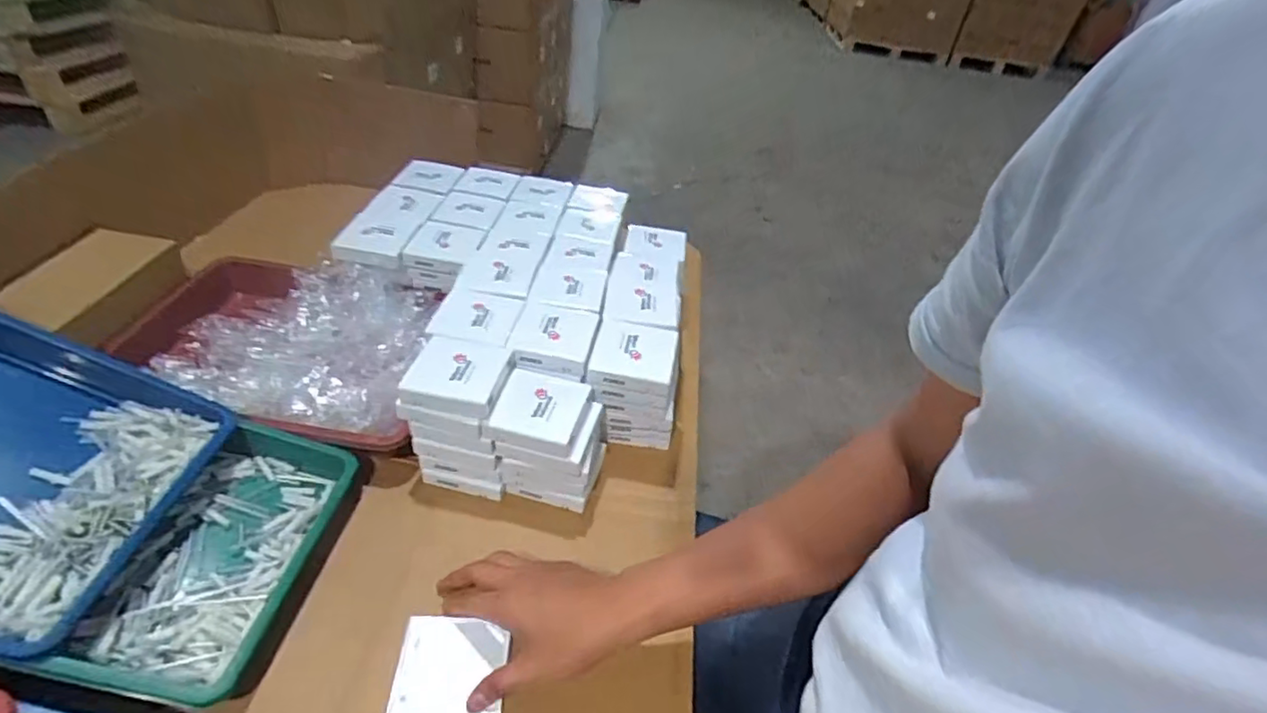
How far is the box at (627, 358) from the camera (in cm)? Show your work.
Edges: (591, 353), (677, 367)
Real span ≈ 9.5 cm
Span in pixels = sqrt((677 - 591)^2 + (367 - 353)^2) = 87 px
Focal length ≈ 600 px
Depth = focal length * real span / span in pixels = 600 * 9.5 / 87 = 65.5 cm
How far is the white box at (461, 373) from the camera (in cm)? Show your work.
Edges: (409, 368), (503, 386)
Real span ≈ 9.5 cm
Span in pixels = sqrt((503 - 409)^2 + (386 - 368)^2) = 96 px
Depth = focal length * real span / span in pixels = 600 * 9.5 / 96 = 59.4 cm
